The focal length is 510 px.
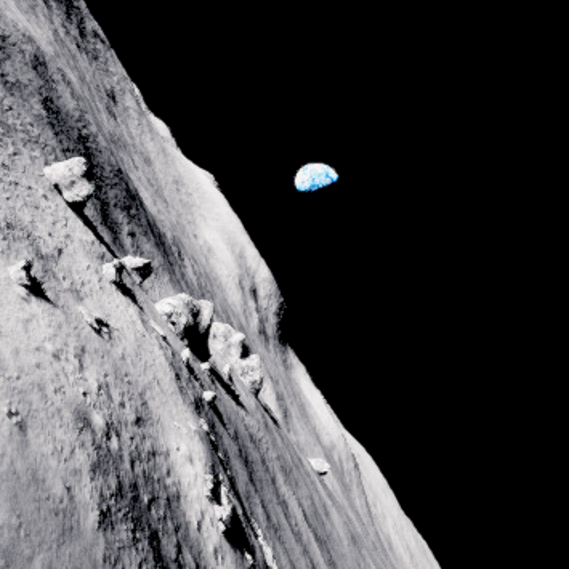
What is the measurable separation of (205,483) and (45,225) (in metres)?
25.7

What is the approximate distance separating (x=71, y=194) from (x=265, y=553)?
41.1 metres

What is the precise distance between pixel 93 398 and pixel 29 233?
1823cm

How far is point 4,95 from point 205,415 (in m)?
44.5

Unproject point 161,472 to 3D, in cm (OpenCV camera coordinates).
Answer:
(-704, 1014, 2945)

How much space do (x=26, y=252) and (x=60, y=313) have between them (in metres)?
6.25

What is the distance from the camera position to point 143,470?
86.7 ft

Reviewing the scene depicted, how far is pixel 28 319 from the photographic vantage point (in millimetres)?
25737

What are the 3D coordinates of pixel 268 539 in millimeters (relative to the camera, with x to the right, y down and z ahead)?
(-2093, 25226, 55660)

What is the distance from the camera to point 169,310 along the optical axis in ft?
233

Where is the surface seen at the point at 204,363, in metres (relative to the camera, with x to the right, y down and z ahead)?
(-12.94, 11.63, 80.79)

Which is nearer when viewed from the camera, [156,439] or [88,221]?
[156,439]

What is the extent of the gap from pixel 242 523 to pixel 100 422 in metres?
19.7

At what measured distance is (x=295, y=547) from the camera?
227ft

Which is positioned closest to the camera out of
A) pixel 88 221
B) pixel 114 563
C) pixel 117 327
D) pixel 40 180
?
pixel 114 563

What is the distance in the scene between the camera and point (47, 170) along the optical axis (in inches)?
2201

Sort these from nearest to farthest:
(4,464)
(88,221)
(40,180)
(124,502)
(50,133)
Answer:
(4,464)
(124,502)
(40,180)
(88,221)
(50,133)

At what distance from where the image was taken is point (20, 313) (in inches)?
1001

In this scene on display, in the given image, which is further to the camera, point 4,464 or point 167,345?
point 167,345

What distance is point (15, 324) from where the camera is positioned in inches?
923

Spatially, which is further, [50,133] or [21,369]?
[50,133]

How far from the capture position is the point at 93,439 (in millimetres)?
22295

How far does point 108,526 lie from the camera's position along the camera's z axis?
18.9m
